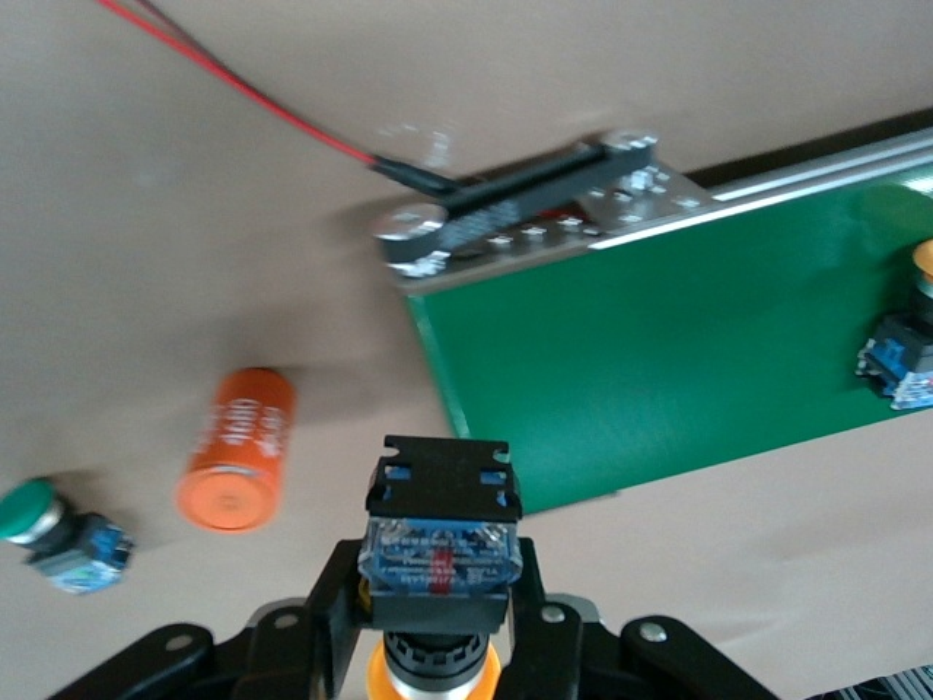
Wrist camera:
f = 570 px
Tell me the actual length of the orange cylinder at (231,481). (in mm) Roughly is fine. 89 millimeters.
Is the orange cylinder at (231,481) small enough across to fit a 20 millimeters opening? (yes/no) No.
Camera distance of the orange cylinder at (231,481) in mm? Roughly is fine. 258 millimeters.
